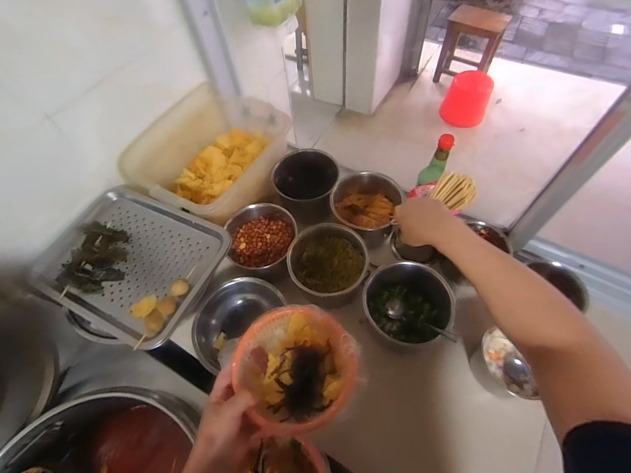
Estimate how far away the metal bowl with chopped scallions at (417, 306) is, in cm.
67.9
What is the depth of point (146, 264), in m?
0.623
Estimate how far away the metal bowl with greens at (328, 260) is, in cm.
71.7
